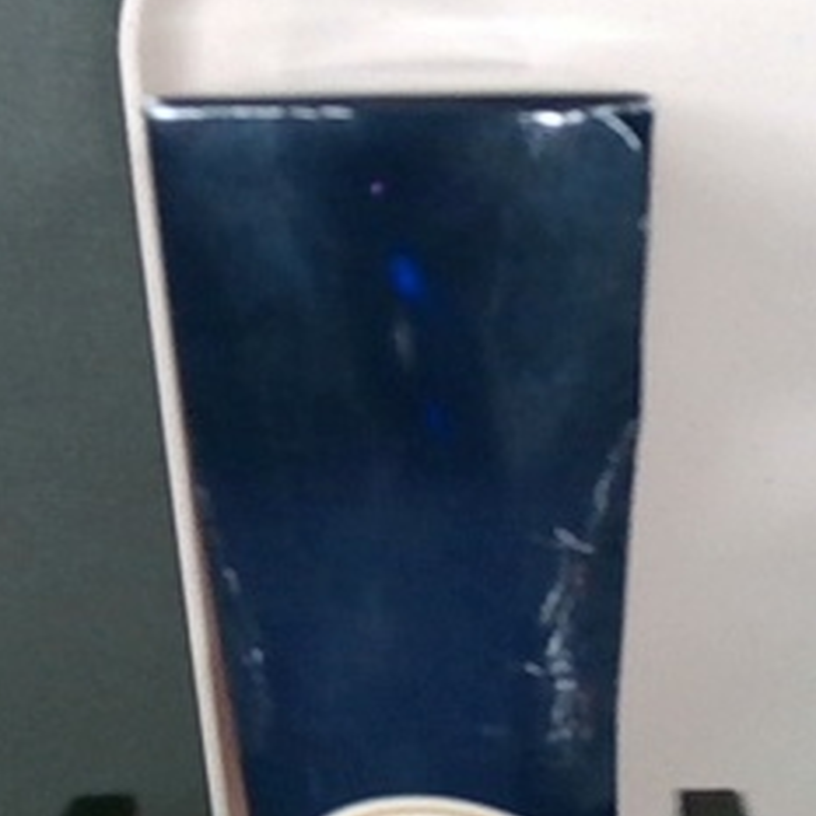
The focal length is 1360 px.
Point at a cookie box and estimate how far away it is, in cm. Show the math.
Location: (400, 688)
Opposite edges: (208, 653), (618, 653)
Apparent size = 618 - 208 = 410 px
Physical size ≈ 5.0 cm
Distance = focal length × physical size / apparent size = 1360 × 5.0 / 410 = 16.6 cm
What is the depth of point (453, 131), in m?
0.148
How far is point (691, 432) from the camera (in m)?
0.216
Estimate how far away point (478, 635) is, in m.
0.156
